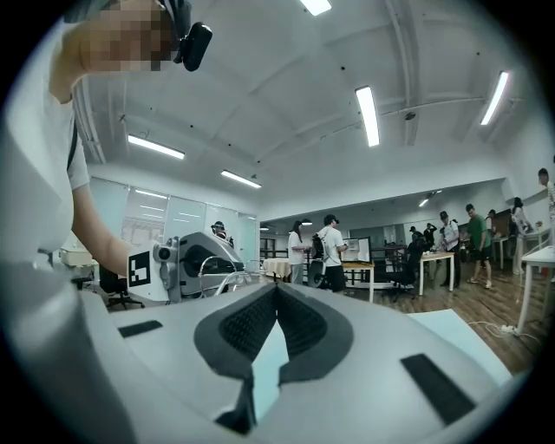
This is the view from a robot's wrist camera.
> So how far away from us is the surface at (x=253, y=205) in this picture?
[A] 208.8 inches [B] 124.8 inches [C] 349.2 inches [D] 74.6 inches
A
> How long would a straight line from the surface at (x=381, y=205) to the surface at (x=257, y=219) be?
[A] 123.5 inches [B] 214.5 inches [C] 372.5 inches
B
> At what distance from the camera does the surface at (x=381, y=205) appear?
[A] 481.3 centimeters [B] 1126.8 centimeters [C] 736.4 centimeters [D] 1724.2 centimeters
A
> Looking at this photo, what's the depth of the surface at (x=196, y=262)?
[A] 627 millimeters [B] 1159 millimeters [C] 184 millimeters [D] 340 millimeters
C
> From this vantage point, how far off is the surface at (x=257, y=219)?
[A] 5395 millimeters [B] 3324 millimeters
A
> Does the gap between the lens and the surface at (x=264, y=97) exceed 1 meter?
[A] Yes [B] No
A
